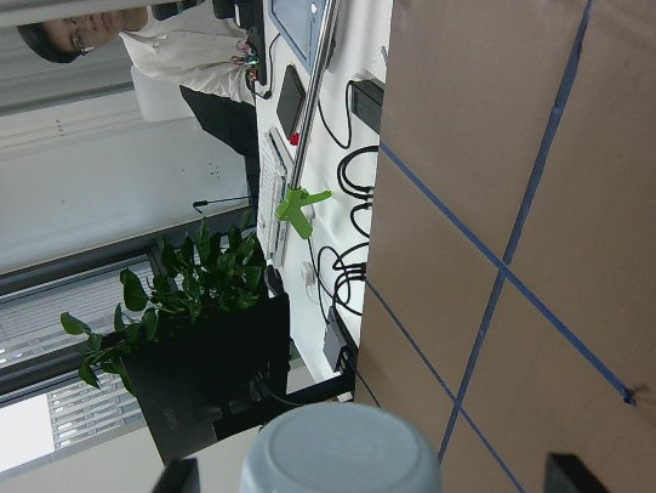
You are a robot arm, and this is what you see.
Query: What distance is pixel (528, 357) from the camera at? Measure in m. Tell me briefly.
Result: The estimated depth of pixel (528, 357) from the camera is 0.544 metres.
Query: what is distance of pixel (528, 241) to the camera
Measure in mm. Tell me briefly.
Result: The range from the camera to pixel (528, 241) is 497 millimetres.
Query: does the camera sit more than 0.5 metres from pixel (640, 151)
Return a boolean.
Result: false
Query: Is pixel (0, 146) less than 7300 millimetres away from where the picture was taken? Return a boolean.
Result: true
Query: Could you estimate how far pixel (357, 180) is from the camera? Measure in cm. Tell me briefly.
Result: Looking through the camera, pixel (357, 180) is about 92.0 centimetres away.
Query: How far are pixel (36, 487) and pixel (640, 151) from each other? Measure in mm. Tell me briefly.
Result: Pixel (36, 487) and pixel (640, 151) sit about 2768 millimetres from each other.
